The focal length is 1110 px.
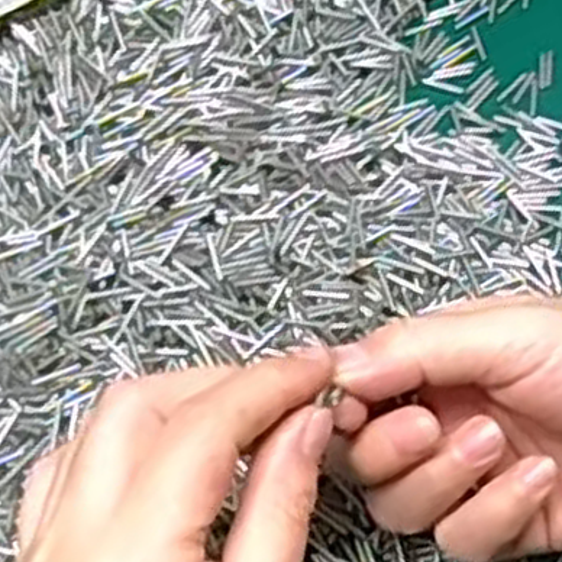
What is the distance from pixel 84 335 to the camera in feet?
1.250

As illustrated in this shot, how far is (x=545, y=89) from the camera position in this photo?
0.435m

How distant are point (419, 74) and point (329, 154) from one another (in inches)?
2.43

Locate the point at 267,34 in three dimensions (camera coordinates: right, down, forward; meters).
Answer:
(-0.005, -0.099, 0.442)

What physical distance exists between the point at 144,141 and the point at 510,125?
0.141 meters

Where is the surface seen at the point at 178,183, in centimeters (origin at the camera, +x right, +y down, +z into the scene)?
(-3.6, -3.5, 39.8)

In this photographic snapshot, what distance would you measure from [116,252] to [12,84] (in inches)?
3.62

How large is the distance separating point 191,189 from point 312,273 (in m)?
0.054

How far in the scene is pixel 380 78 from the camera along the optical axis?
1.450ft

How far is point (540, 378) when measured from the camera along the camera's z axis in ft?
0.938

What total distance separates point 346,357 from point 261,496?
0.044 meters

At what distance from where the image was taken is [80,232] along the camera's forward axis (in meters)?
0.397

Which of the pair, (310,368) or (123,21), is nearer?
(310,368)

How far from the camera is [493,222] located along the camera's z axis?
1.319ft

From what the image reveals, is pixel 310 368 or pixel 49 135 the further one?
pixel 49 135

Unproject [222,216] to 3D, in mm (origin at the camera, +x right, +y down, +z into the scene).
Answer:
(-20, -23, 391)

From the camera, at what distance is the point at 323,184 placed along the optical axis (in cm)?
40.0

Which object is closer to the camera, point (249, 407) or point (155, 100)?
point (249, 407)

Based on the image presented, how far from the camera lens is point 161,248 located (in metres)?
0.388

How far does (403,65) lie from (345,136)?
0.147ft

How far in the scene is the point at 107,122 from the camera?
1.375 ft
